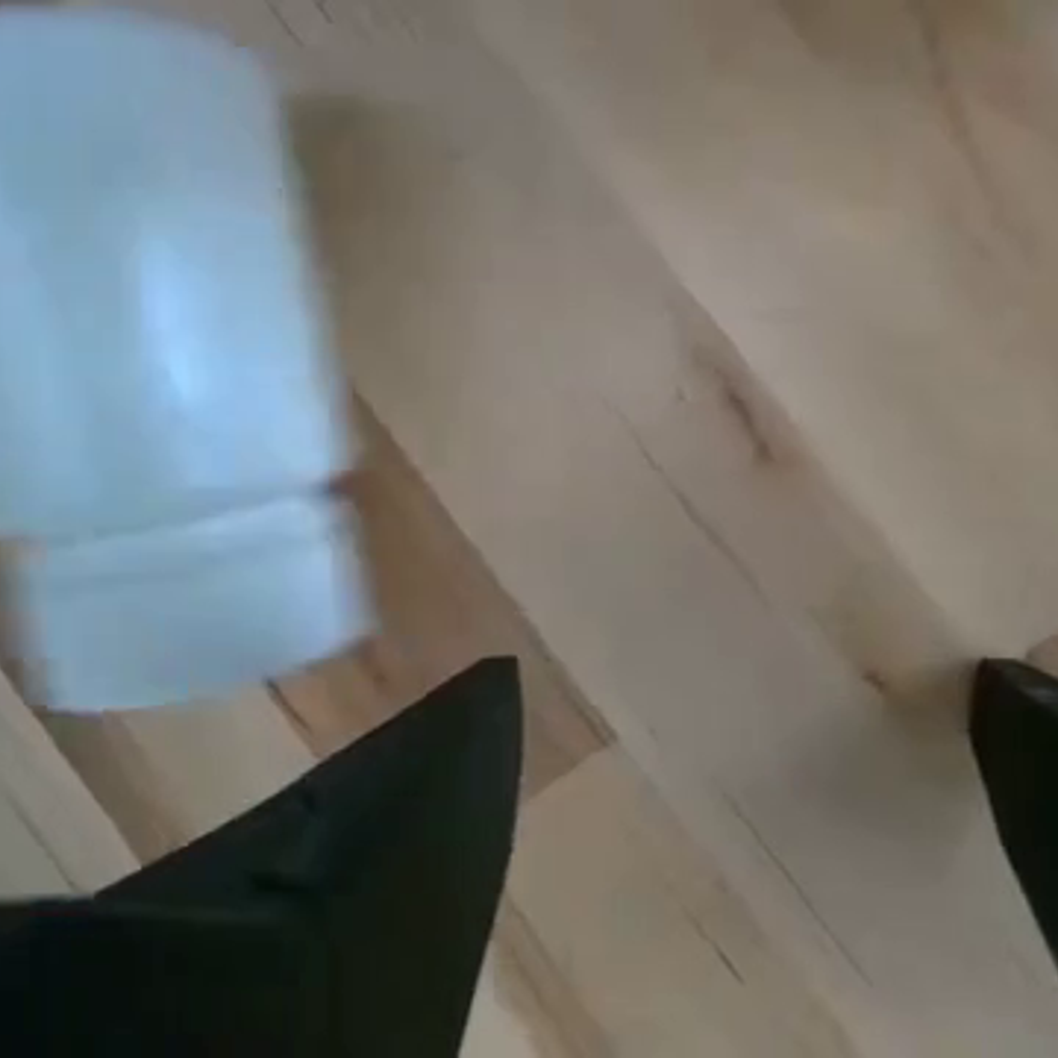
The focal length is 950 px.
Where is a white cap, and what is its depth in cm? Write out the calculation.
Location: (177, 612)
Edges: (27, 641), (362, 574)
Size in pixels = √((362 - 27)² + (641 - 574)²) = 342 px
Actual size ≈ 3.9 cm
Distance = focal length × actual size / size in pixels = 950 × 3.9 / 342 = 10.8 cm
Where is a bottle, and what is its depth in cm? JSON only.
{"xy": [74, 127], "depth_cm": 8.9}
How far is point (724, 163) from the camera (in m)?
0.102
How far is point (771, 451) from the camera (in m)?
0.107
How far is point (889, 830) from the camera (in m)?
0.112
